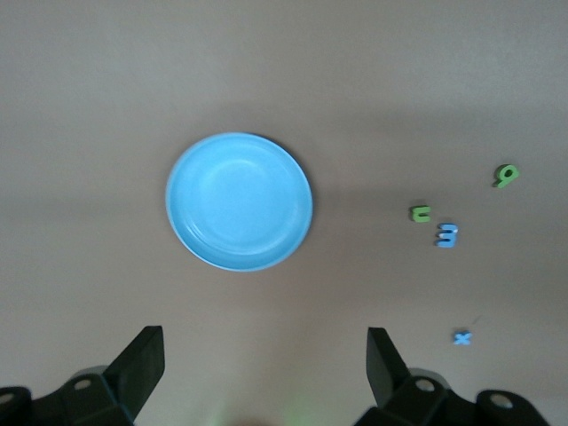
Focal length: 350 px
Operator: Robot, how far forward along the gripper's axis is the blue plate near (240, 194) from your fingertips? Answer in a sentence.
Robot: The gripper's remaining advance to be level with the blue plate near (240, 194) is 33.3 centimeters.
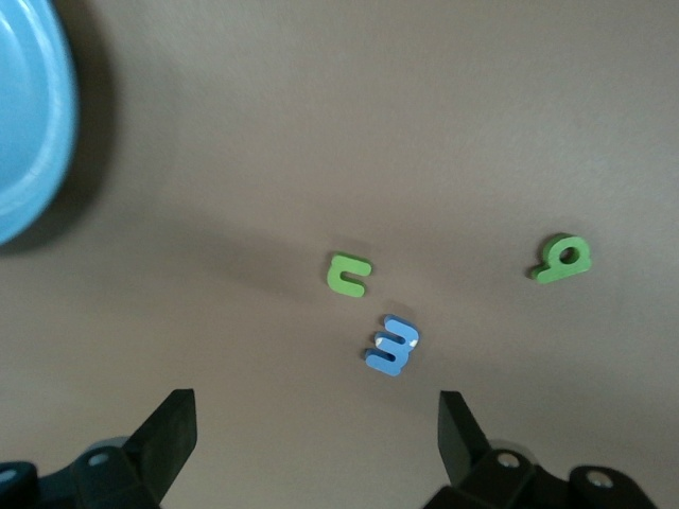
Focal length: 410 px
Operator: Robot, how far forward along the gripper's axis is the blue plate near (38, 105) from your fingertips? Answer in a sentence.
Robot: The gripper's remaining advance to be level with the blue plate near (38, 105) is 7.2 centimeters.
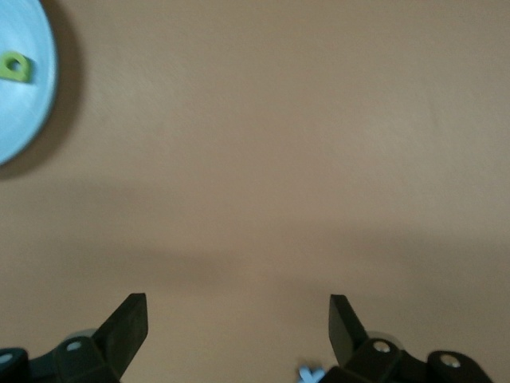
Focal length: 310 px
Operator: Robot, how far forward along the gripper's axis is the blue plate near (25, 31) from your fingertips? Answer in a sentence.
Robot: The gripper's remaining advance to be level with the blue plate near (25, 31) is 12.2 centimeters.
